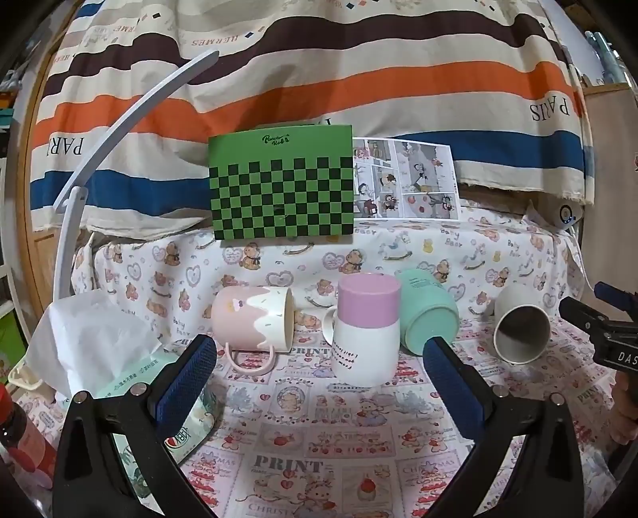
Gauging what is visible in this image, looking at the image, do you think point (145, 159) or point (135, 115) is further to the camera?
point (145, 159)

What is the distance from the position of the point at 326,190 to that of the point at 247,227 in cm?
10.6

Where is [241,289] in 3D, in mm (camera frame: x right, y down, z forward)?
(-95, 29, 293)

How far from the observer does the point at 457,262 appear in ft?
1.055

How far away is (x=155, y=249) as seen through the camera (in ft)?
1.050

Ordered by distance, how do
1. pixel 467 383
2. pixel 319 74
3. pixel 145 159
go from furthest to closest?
pixel 319 74 → pixel 145 159 → pixel 467 383

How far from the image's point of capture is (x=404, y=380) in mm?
240

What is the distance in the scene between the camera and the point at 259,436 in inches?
6.84

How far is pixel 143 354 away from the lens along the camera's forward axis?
167mm

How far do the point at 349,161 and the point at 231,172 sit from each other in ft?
0.462

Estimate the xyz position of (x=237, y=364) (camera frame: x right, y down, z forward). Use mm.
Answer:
(-92, 113, 254)

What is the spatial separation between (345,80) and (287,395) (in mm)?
504

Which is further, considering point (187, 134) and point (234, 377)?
point (187, 134)

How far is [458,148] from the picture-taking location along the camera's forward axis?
39.0 cm

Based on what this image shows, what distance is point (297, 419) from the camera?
0.644 feet

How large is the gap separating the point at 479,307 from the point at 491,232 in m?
0.128

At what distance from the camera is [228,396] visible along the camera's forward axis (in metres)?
0.221

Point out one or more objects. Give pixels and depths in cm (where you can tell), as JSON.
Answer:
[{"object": "tissue pack", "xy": [120, 359], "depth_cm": 14.6}, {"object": "dark bottle", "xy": [24, 434]}, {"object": "green checkered box", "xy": [281, 185], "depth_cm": 27.3}, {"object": "pink-and-white mug", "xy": [365, 331], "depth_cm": 22.5}, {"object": "pink drip-pattern mug", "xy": [255, 323], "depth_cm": 26.5}, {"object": "teal mug", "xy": [429, 315], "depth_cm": 25.2}]
